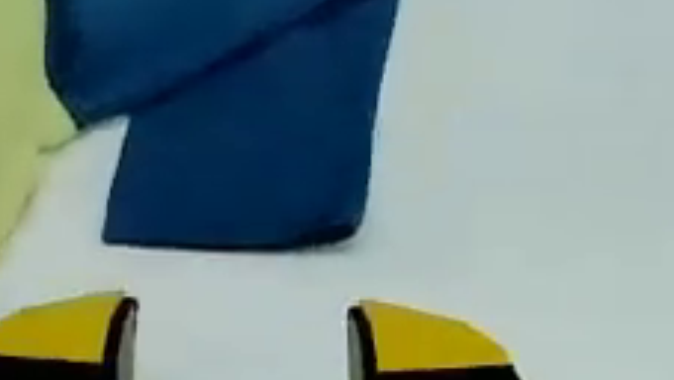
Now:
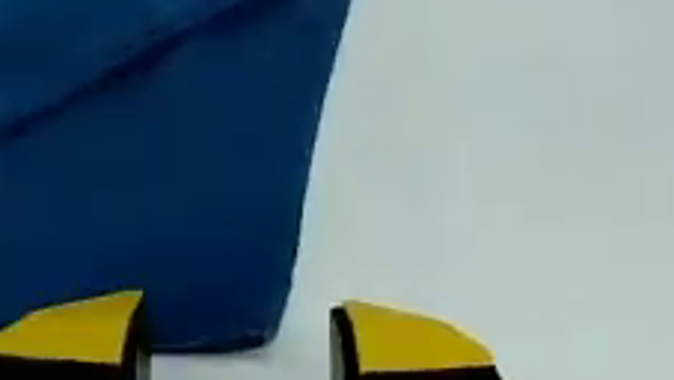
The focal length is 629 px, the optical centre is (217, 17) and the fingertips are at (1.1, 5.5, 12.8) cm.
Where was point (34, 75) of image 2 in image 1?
[160, 63]
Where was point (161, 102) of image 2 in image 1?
[260, 82]
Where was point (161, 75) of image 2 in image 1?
[256, 64]
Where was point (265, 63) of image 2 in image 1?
[333, 54]
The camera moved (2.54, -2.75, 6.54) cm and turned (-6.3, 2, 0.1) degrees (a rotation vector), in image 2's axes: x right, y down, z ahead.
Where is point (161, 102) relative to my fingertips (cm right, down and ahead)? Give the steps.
In image 1: (260, 82)
Lens distortion: small
With the camera's turn undone = (260, 82) rotated by (6.3, -2, -0.1) degrees = (238, 12)
Disparity in y = 12 − 102 = -90 px
Pixels from centre = 12 − 17 = -5 px
Depth = (focal length × move down − pixels from centre × move ahead) ÷ disparity = (629 × (-2.75) − (-5) × 6.54) ÷ (-90) = (-1729.75 − (-32.7)) ÷ (-90) = -1697.05 ÷ (-90) = 18.9 cm
Right of the camera = (x − centre x) × depth ÷ focal length = (161 − 217) × 18.9 ÷ 629 = -1.7 cm
Down from the camera = (y − centre y) × depth ÷ focal length = (102 − 17) × 18.9 ÷ 629 = 2.6 cm
Offset = (right, down, depth) − fingertips = (-1.7, 2.6, 18.9) − (1.1, 5.5, 12.8) = (-2.8, -2.9, 6.1) cm
Between the fingers? no
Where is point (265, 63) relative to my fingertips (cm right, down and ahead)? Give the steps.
In image 1: (333, 54)
Lens distortion: small
With the camera's turn undone = (333, 54) rotated by (6.3, -2, -0.1) degrees = (310, -15)
Disparity in y = -15 − 63 = -78 px
Pixels from centre = -15 − 17 = -32 px
Depth = (focal length × move down − pixels from centre × move ahead) ÷ disparity = (629 × (-2.75) − (-32) × 6.54) ÷ (-78) = (-1729.75 − (-209.28)) ÷ (-78) = -1520.47 ÷ (-78) = 19.5 cm
Right of the camera = (x − centre x) × depth ÷ focal length = (265 − 217) × 19.5 ÷ 629 = 1.5 cm
Down from the camera = (y − centre y) × depth ÷ focal length = (63 − 17) × 19.5 ÷ 629 = 1.4 cm
Offset = (right, down, depth) − fingertips = (1.5, 1.4, 19.5) − (1.1, 5.5, 12.8) = (0.4, -4.1, 6.7) cm
Between the fingers? no
